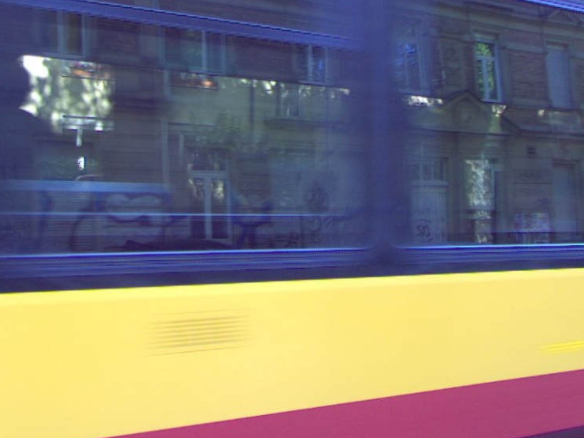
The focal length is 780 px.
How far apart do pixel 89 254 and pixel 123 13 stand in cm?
80

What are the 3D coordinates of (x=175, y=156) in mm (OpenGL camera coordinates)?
(-429, 221, -2800)

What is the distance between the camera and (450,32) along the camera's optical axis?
12.1 feet

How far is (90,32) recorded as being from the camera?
265 cm

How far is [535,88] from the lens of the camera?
26.2ft

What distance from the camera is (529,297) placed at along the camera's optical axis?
13.1ft

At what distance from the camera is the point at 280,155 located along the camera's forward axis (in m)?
3.30

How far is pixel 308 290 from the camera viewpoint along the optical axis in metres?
3.18

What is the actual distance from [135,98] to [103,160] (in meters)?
0.26

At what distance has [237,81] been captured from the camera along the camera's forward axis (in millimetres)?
5781

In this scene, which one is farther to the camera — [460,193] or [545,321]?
[545,321]

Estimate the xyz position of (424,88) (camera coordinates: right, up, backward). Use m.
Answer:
(0.61, 0.59, -3.74)

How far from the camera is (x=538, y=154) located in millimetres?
8164

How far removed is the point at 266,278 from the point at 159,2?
109cm

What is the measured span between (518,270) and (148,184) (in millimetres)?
2020

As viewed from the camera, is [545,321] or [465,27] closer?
[465,27]

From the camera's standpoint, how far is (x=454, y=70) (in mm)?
3651

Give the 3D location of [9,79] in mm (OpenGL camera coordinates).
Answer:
(-1767, 839, -4665)

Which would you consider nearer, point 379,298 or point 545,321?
point 379,298

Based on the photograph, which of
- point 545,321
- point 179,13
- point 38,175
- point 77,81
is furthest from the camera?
point 38,175

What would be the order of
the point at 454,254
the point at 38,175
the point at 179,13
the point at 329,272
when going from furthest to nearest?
1. the point at 38,175
2. the point at 454,254
3. the point at 329,272
4. the point at 179,13

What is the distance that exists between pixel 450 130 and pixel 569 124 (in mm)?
4736

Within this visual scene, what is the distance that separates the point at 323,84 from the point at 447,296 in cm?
110
